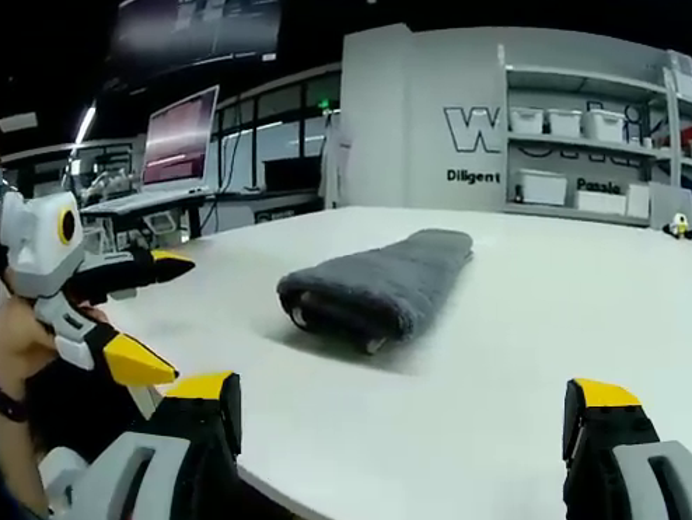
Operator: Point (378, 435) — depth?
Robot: The distance from the camera to point (378, 435) is 5.6in.
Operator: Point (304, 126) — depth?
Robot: The distance from the camera to point (304, 126) is 148.7in.
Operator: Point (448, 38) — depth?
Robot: The distance from the camera to point (448, 38) is 89.6in.
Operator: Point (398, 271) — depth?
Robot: The distance from the camera to point (398, 271) is 11.0in.
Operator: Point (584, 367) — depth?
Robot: The distance from the camera to point (584, 367) is 6.2in.
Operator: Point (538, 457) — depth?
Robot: The distance from the camera to point (538, 457) is 4.0in.
